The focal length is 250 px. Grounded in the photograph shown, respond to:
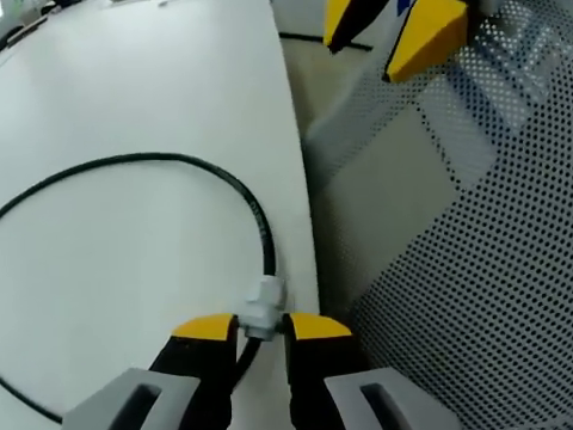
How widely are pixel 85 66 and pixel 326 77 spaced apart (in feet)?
5.278

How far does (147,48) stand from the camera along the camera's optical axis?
27.1 centimetres

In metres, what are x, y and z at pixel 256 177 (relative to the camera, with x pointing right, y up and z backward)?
(-0.023, 0.028, -0.188)

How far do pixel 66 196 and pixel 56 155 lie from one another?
61 mm

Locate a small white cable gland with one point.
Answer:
(262, 312)

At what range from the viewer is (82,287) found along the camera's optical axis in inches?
4.91

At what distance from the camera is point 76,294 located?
121mm

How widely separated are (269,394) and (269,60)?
339 millimetres

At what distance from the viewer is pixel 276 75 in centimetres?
26.0

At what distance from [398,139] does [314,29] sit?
217.7cm

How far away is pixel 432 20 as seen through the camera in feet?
0.205

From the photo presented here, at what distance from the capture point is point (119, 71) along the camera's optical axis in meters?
0.238

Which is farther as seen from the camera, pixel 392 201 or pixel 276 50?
pixel 276 50

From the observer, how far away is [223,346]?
7.8 cm

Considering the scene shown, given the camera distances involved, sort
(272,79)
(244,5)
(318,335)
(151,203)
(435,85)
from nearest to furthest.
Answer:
1. (318,335)
2. (435,85)
3. (151,203)
4. (272,79)
5. (244,5)

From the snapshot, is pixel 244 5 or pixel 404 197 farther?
pixel 244 5

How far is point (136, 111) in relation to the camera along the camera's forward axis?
0.670ft

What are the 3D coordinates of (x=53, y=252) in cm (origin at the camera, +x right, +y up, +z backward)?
(-17.4, -3.2, -12.8)
